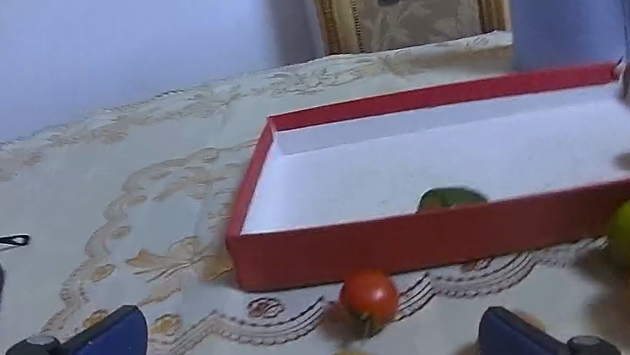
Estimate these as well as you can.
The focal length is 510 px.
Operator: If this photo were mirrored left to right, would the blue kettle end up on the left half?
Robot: yes
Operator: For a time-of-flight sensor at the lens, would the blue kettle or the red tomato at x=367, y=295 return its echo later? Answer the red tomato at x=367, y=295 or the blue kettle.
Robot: the blue kettle
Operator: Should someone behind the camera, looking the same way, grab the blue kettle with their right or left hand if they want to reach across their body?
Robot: left
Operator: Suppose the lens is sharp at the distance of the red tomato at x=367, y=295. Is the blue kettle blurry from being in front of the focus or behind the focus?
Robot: behind the focus
